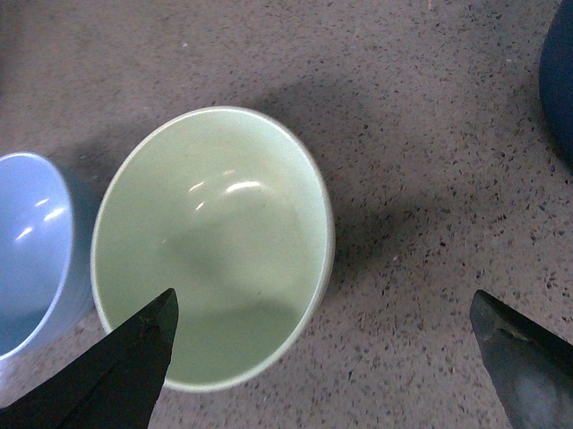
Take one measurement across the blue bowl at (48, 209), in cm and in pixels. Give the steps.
Actual span: about 11.2 cm
Edge pixels: (49, 162), (49, 342)
Apparent span = 342 - 162 = 180 px
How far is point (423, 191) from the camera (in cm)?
18.9
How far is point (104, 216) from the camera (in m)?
0.195
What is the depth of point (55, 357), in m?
0.268
